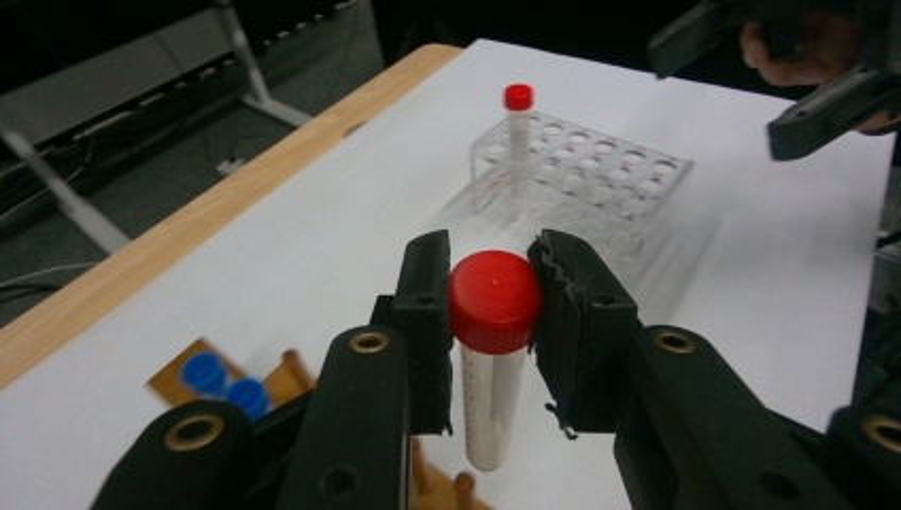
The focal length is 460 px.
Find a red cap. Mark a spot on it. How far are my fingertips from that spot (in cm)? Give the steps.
Where the fingertips would meet: pixel (489, 286), depth: about 11.4 cm
Red cap: pixel (496, 296), depth: about 8.7 cm
Ahead = object depth - fingertip depth = 8.7 - 11.4 = -2.7 cm
Right of the fingertips: about -0.1 cm
Down from the fingertips: about 0.0 cm
Straight-line distance = sqrt(ahead^2 + right^2 + down^2) = sqrt((-2.7)^2 + (-0.1)^2 + 0.0^2) = 2.7 cm
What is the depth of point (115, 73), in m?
1.45
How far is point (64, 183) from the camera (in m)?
1.42
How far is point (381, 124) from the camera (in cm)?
55.0
